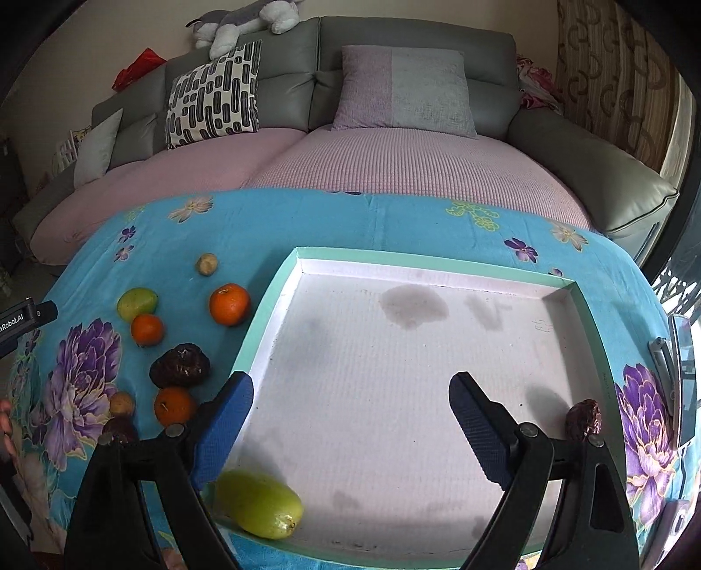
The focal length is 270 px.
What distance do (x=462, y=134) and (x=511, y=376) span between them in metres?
0.680

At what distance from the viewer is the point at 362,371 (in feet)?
0.630

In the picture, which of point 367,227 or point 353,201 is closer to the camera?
point 367,227

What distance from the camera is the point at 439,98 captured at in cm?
55.0

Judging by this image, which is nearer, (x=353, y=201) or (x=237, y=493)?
(x=237, y=493)

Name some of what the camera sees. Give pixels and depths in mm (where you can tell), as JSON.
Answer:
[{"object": "sofa", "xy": [394, 162], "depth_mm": 447}, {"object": "flowered blue counter", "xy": [394, 215], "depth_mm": 324}, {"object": "larger orange", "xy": [229, 304], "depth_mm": 211}, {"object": "small brown fruit", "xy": [121, 403]}, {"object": "dark dried date", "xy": [582, 418]}, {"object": "dark wrinkled date", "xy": [180, 365], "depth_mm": 165}]

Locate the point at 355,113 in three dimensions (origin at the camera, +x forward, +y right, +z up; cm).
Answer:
(60.3, 1.8, 51.2)

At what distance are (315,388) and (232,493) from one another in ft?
0.311

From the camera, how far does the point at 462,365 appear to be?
190mm

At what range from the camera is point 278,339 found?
21.3cm

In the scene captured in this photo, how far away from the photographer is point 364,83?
0.574m

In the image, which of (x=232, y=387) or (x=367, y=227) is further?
(x=367, y=227)

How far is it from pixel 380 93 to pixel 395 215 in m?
0.519

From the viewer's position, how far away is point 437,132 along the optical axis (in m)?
0.589

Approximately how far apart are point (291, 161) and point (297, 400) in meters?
0.470

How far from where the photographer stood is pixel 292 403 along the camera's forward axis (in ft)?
0.582

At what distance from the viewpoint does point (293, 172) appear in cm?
45.5

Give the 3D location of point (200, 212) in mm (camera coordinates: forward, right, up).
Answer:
(359, -233, 140)
